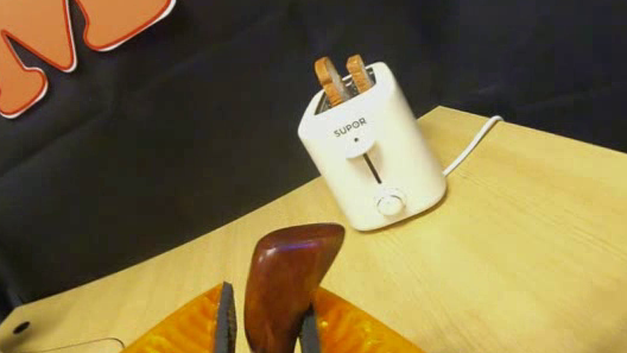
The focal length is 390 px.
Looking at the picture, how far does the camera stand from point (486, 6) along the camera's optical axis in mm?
522

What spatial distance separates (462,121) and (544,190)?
252 mm

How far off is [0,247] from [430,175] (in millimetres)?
826

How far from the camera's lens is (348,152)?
0.392 m

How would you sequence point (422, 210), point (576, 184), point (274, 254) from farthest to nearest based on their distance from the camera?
1. point (422, 210)
2. point (576, 184)
3. point (274, 254)

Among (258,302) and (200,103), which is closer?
(258,302)

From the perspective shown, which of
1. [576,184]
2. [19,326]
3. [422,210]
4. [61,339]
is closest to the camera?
[576,184]

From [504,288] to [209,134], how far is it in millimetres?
466

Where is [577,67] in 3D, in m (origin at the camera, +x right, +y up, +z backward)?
(0.471, 0.185, -0.524)

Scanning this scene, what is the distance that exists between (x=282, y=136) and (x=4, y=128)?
0.479 m

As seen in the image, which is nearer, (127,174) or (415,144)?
(415,144)

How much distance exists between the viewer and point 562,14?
18.89 inches

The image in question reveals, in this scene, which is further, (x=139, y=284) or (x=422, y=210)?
(x=139, y=284)

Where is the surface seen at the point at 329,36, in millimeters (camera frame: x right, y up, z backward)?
(29, 232, -529)

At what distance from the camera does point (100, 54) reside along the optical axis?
1.526 feet

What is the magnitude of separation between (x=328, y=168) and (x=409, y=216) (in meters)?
0.118

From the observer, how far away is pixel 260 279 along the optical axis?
0.381 feet

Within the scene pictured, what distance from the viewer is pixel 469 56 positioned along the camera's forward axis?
0.585 metres

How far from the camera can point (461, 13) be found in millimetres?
544

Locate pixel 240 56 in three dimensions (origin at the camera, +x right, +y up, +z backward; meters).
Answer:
(-0.103, 0.195, -0.517)

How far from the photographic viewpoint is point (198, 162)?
23.14 inches

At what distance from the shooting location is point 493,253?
322 millimetres

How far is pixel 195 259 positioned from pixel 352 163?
0.344 meters
